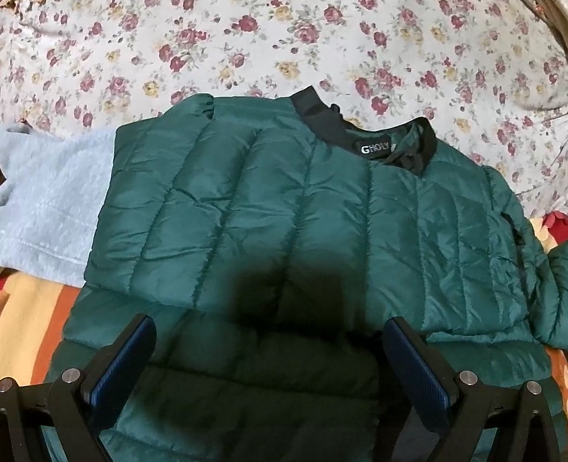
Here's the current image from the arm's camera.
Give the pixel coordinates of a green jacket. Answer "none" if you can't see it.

272,229

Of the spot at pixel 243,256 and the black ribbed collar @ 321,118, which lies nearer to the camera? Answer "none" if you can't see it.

In the comparison between the spot at pixel 243,256 and the black ribbed collar @ 321,118, the closer to the camera is the spot at pixel 243,256.

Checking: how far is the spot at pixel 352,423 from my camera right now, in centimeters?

The spot at pixel 352,423 lies at roughly 12.3 centimetres from the camera.

